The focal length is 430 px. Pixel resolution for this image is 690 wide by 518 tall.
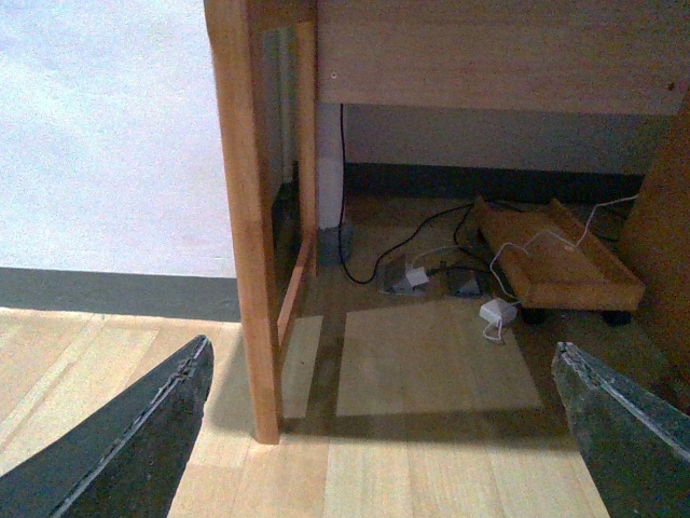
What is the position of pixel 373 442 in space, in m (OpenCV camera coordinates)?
(0.045, 0.272, 0.657)

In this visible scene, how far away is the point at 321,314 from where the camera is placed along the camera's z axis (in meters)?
0.920

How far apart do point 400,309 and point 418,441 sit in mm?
332

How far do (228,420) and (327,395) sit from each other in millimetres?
167

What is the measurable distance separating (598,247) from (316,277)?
0.632 m

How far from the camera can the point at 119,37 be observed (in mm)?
592

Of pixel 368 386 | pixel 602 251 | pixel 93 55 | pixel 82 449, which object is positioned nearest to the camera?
pixel 82 449

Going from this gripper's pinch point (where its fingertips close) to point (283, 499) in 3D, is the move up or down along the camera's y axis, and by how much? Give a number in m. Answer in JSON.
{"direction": "down", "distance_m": 0.296}

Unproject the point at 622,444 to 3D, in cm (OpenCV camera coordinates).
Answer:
(5.2, 3.3, 8.0)

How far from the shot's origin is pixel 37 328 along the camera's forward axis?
88.3 cm

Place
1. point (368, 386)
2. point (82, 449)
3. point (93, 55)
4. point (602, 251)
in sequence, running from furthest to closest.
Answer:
point (602, 251) > point (368, 386) > point (93, 55) > point (82, 449)

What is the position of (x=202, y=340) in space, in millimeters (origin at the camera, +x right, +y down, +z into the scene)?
(-32, 17, 96)

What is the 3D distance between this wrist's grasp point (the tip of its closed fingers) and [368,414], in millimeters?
642

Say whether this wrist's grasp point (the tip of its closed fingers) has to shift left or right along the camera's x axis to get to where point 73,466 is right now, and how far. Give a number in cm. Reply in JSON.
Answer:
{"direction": "left", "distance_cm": 4.8}

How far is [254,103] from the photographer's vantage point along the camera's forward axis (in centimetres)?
38.9

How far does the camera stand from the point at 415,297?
97.8cm

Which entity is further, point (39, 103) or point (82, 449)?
point (39, 103)

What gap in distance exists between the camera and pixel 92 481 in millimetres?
61

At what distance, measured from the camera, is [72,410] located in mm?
701

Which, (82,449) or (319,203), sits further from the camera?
(319,203)

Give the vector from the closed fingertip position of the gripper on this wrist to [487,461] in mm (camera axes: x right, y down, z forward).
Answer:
(204, 268, 530)

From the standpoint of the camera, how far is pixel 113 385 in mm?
751

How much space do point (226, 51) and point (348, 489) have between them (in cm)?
55.3

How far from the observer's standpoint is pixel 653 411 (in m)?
0.076

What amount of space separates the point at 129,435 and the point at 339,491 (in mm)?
595

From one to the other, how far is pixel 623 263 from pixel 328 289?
2.202 ft

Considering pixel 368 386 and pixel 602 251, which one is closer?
pixel 368 386
